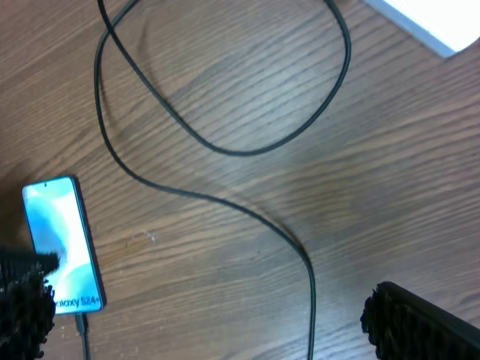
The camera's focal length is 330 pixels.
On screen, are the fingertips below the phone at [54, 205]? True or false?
True.
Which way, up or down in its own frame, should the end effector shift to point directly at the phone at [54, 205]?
Go down.
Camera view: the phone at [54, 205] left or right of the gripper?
Should be left.
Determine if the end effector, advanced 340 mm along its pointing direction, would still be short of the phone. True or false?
False.
